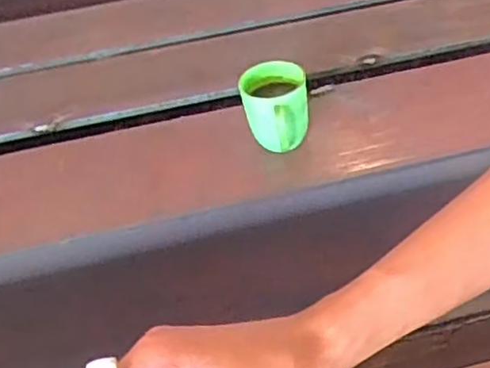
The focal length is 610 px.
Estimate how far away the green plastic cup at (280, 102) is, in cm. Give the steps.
Opposite edges: (273, 60), (273, 153)
Actual size ≈ 10.9 cm
Apparent size = 153 - 60 = 93 px
Depth = focal length · actual size / apparent size = 610 · 10.9 / 93 = 71.5 cm
